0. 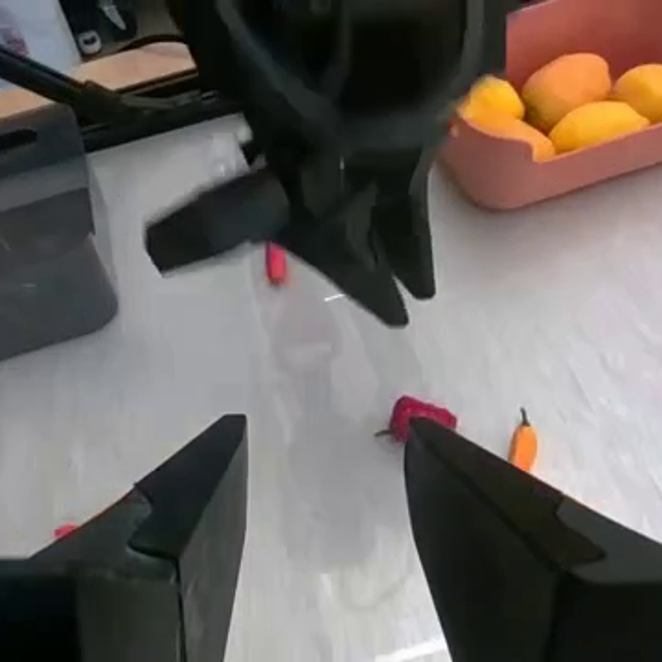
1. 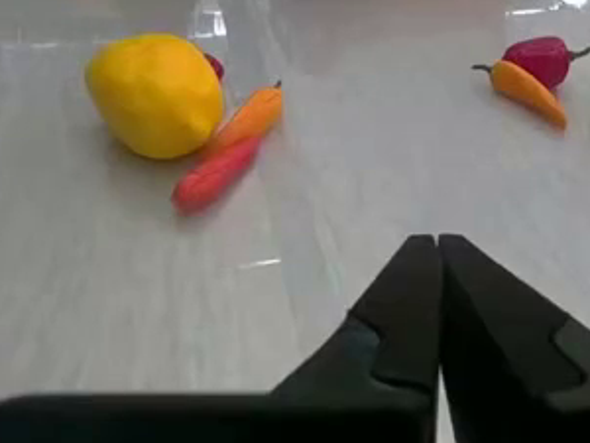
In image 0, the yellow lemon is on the right.
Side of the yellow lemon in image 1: left.
